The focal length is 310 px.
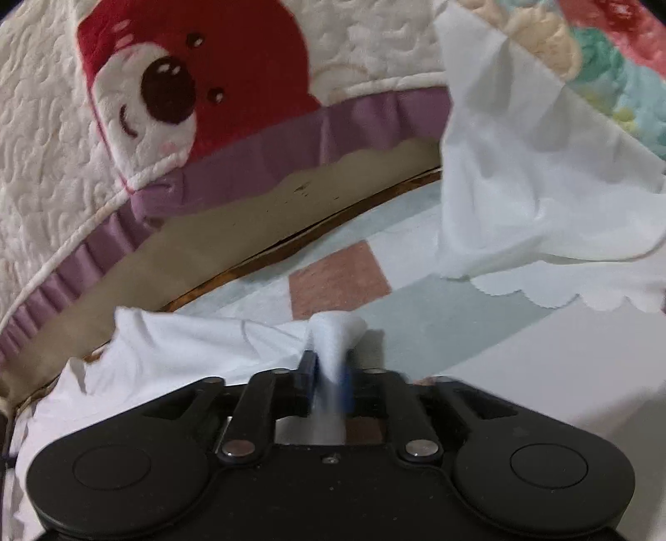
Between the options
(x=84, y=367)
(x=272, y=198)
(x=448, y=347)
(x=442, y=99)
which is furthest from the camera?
(x=84, y=367)

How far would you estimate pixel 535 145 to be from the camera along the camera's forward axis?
0.164m

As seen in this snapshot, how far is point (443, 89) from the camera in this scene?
0.633 ft

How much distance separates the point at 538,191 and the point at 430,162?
10.9 cm

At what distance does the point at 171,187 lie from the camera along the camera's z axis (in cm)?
18.5

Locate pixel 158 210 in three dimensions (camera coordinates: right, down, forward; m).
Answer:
(-0.123, -0.056, 0.192)

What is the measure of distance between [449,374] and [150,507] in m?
0.134

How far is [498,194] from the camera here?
18.5 cm

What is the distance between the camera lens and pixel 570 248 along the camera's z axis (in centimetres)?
13.6

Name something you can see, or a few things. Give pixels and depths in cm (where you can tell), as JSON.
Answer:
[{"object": "red bear", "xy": [167, 96], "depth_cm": 15.5}, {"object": "scalloped hem", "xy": [538, 283], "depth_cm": 14.2}, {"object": "colourful quilt", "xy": [616, 63]}]

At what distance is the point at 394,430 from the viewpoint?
2.48 inches

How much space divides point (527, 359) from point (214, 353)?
0.170 metres

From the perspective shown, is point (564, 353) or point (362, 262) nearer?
point (564, 353)

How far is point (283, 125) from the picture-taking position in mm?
203

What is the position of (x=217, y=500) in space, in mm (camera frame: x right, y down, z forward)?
(-19, 36, 41)

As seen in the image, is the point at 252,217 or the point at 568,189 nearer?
the point at 568,189

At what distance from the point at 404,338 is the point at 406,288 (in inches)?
1.41

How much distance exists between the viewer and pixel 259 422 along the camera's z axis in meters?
0.066
